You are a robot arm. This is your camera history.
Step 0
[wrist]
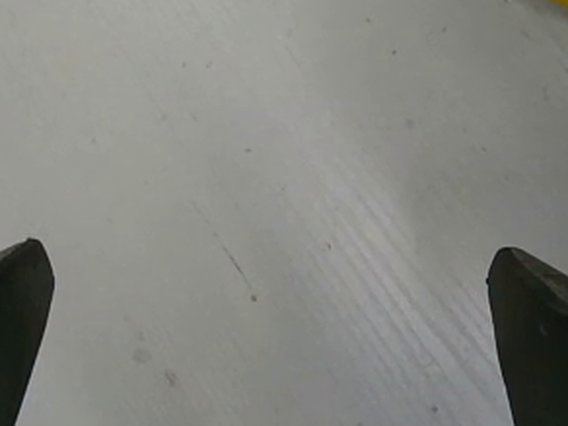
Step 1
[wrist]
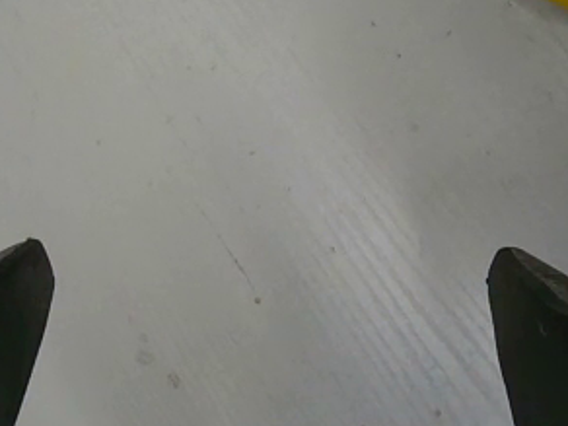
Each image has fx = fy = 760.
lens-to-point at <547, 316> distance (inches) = 4.6
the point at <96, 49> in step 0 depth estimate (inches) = 11.6
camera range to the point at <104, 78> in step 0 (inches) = 11.6
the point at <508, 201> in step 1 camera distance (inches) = 9.2
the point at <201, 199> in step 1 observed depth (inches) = 11.0
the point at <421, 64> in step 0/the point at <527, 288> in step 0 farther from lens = point at <421, 64> in step 0
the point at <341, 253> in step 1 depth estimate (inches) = 10.2
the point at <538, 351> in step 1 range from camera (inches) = 4.9
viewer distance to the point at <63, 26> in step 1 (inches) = 12.0
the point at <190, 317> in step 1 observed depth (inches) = 11.3
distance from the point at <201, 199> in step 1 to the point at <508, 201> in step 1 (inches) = 4.3
